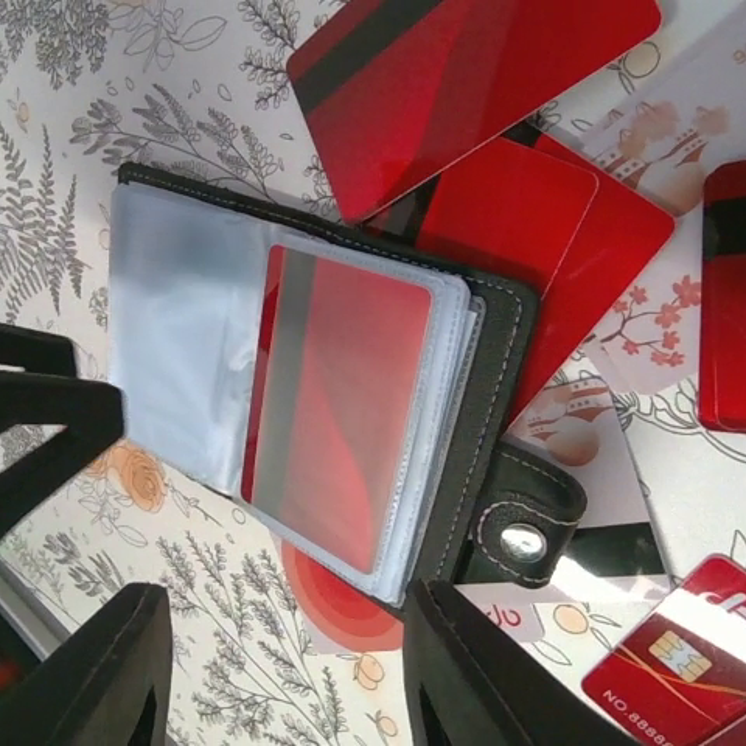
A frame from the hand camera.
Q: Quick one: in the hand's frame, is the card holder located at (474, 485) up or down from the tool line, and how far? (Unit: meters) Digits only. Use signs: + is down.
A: 0.027
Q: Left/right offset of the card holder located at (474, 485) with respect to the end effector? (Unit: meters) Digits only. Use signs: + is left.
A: -0.045
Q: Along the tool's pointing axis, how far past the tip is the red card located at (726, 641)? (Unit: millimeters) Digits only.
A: 40
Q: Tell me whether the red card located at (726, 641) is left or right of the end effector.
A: right
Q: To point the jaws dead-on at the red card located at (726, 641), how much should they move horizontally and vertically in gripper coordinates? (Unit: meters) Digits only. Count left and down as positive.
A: (-0.097, 0.046)
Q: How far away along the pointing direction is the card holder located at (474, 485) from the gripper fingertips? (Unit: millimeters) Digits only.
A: 73
